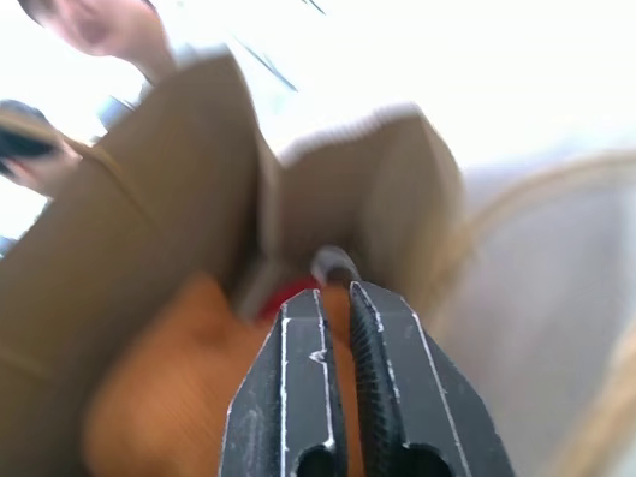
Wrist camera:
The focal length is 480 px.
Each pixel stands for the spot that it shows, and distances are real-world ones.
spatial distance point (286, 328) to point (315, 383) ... 12mm
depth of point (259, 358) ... 70mm
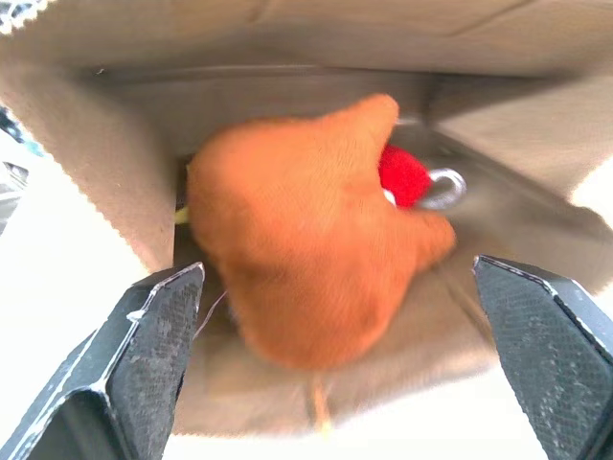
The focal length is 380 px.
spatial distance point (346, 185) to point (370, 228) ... 18mm
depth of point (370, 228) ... 138mm
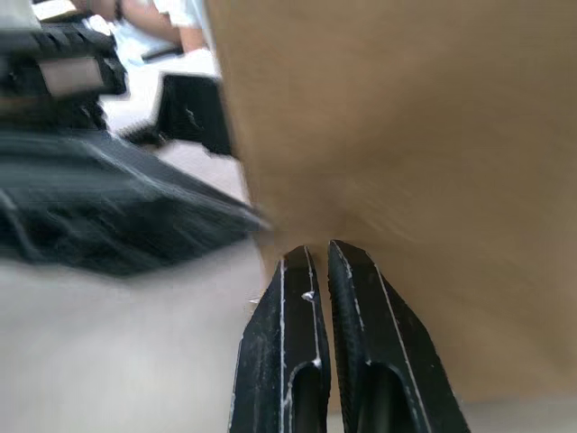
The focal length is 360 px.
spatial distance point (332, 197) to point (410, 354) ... 42mm
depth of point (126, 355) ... 159mm
